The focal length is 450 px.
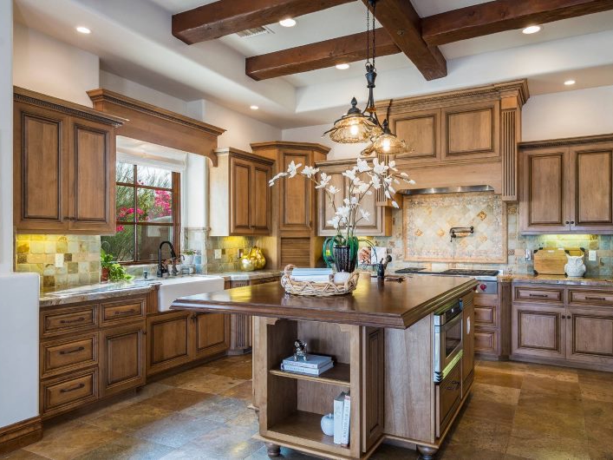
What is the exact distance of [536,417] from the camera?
3229mm

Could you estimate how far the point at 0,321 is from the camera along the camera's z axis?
2.72 m

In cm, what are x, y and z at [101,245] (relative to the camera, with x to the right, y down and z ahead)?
(-190, 14, 420)

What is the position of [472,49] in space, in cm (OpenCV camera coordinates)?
(171, -185, 466)

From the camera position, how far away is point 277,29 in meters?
4.19

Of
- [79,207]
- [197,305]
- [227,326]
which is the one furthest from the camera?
[227,326]

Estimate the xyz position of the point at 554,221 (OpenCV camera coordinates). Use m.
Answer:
(2.60, -0.09, 4.74)

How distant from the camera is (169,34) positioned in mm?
3880

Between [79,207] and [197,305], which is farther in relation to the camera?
[79,207]

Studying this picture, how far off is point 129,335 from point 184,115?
237cm

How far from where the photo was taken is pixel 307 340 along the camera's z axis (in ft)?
9.23

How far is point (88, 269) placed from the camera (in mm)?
3889

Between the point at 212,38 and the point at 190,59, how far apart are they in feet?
1.12

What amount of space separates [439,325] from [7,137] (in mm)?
2891

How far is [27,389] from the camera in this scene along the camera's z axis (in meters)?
2.84

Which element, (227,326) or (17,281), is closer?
(17,281)

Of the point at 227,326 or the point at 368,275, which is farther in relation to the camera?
the point at 227,326

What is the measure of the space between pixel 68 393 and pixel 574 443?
11.0 feet

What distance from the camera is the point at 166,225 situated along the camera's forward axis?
5111 millimetres

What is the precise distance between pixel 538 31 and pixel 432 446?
3.78m

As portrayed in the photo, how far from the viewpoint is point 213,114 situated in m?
5.36

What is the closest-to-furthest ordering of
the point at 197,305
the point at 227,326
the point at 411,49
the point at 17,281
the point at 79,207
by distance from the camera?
the point at 197,305, the point at 17,281, the point at 79,207, the point at 411,49, the point at 227,326

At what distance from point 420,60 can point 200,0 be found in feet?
6.95
